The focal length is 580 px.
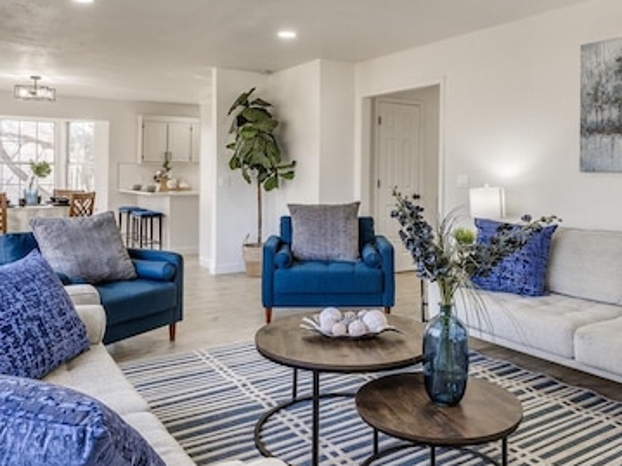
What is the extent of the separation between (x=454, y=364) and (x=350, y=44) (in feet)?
12.5

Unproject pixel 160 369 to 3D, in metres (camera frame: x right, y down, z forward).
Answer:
(-0.87, 0.78, 3.46)

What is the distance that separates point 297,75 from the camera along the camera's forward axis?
245 inches

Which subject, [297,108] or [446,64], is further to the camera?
[297,108]

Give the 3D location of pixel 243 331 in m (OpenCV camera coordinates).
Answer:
(-0.49, 0.71, 4.31)

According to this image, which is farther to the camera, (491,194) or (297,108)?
(297,108)

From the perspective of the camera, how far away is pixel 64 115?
8836 millimetres

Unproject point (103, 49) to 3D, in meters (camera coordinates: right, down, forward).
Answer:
(-2.01, -1.79, 5.50)

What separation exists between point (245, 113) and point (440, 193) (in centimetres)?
235

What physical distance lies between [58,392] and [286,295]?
10.7ft

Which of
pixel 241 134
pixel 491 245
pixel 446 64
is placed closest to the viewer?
pixel 491 245

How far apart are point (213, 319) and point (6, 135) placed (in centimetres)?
605

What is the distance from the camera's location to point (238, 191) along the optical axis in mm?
6669

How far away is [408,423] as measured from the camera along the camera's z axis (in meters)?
1.95

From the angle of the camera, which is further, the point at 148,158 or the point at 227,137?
the point at 148,158

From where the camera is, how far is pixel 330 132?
5985mm

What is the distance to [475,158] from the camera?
475 cm

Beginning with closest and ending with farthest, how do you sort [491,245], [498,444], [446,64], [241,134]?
[491,245] < [498,444] < [446,64] < [241,134]

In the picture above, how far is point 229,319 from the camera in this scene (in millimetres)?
4651

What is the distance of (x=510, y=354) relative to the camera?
373cm

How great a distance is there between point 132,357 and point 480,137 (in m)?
3.12

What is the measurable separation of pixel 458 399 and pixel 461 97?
337 cm

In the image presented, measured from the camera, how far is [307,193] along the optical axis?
6.16m
